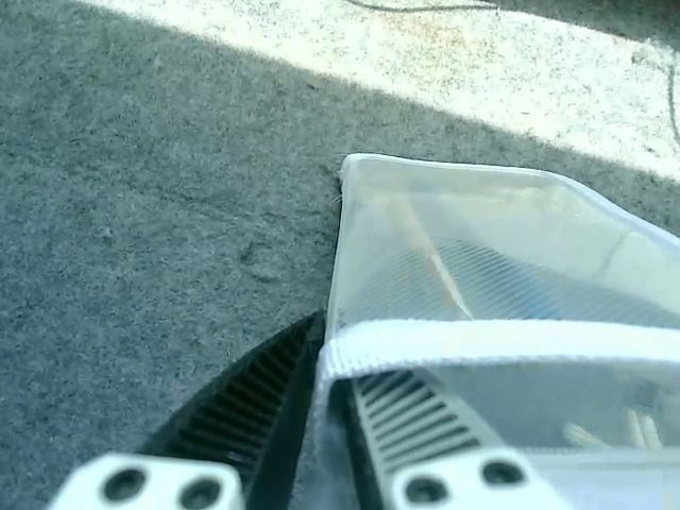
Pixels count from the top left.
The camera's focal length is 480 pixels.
How far into the scene is the thin pale stick at (448, 284), counting from the camera (cm)? No need to be exact.
26
Depth comparison between pixel (477, 33) and pixel (419, 257): which is farther?
pixel (477, 33)
Would you say pixel (425, 284) lies more than 55 centimetres from where the camera is?
no
Estimate how far from the lens pixel (225, 252) is. In cm, please. No need to be exact.
29
